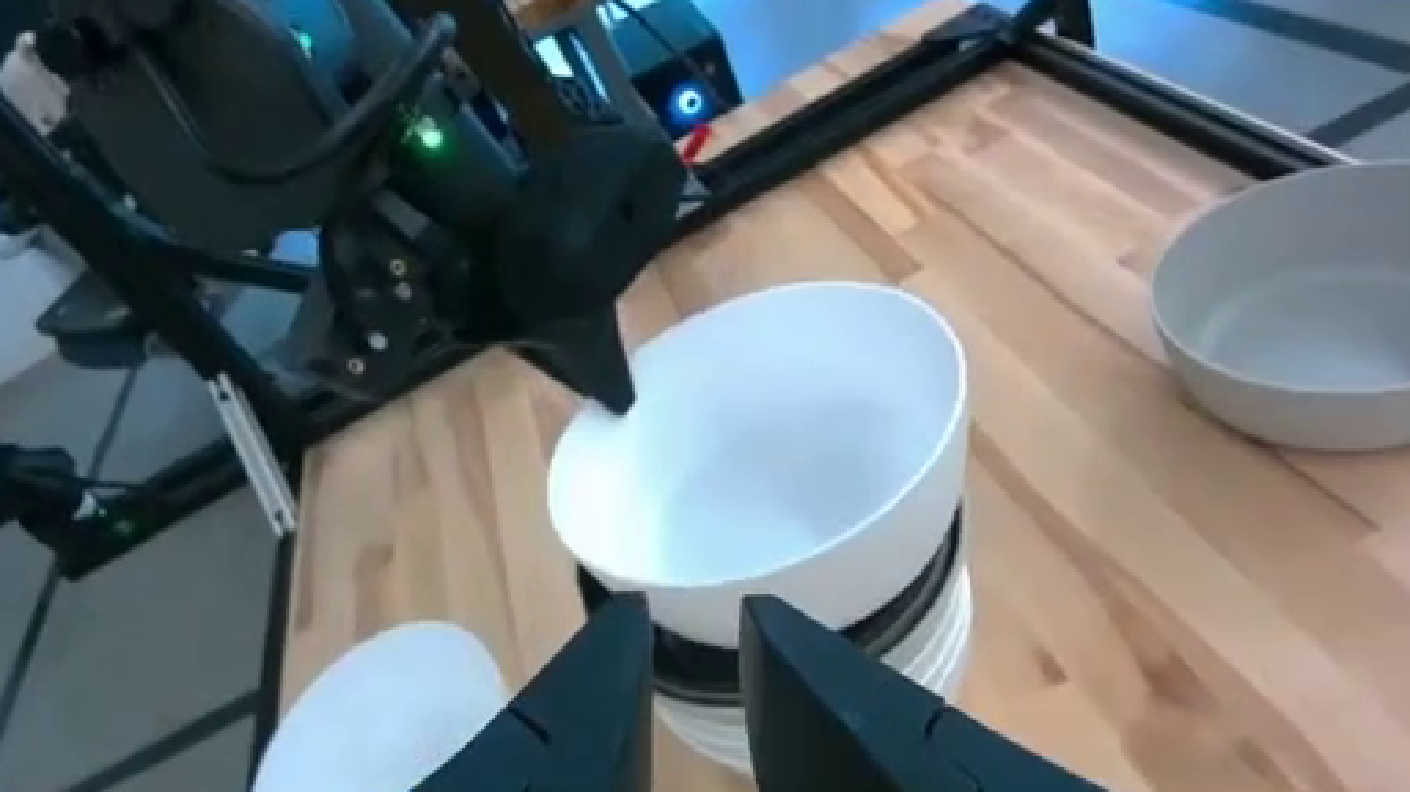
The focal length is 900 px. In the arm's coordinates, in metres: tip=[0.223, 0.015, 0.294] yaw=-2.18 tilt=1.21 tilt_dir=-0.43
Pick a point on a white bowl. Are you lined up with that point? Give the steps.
White bowl: pixel (773, 457)
Where the gripper would land if it went straight down: below the picture
Offset right in the picture ≈ -0.025 m
Offset up in the picture ≈ 0.202 m
Picture right, in the arm's axes = (cos(yaw), sin(yaw)) = (cos(-2.18), sin(-2.18)) = (-0.572, -0.820)
Picture up, in the arm's axes = (-sin(yaw), cos(yaw)) = (0.820, -0.572)
Move = offset right × picture right + offset up × picture up = -0.025 × (-0.572, -0.820) + 0.202 × (0.820, -0.572) = (0.180, -0.095) m
Goal = tip + move = (0.223, 0.015) + (0.180, -0.095) = (0.403, -0.080) m
Length of the move = √(0.180² + (-0.095)²) = 0.204 m
Lined up (within 0.02 m)? 0.204 ≥ 0.02, so no
